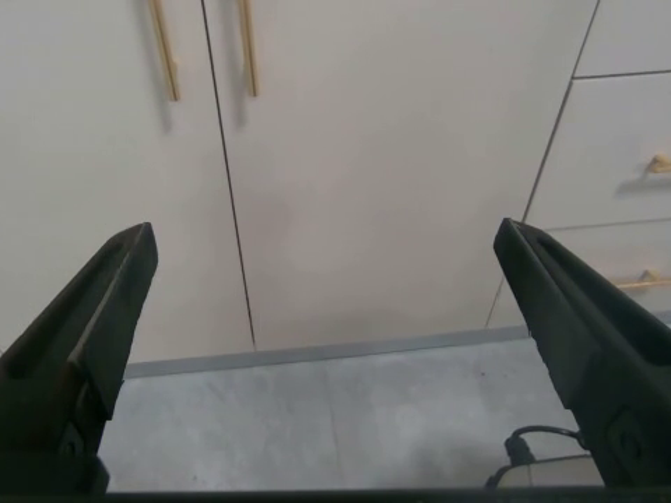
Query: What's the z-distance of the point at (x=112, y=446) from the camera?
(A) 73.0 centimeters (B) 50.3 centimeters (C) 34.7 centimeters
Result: A
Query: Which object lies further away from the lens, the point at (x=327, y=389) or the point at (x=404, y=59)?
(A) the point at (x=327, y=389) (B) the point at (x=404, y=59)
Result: A
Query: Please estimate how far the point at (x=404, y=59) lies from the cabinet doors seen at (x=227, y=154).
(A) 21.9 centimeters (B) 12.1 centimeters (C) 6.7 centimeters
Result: A
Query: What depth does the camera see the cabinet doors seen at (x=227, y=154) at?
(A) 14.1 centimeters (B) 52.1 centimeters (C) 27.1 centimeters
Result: B
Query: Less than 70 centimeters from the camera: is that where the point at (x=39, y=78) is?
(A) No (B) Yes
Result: B
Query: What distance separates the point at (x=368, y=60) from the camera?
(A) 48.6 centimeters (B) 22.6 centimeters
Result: A
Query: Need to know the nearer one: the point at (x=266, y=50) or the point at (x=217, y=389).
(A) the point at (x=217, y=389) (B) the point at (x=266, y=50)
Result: B
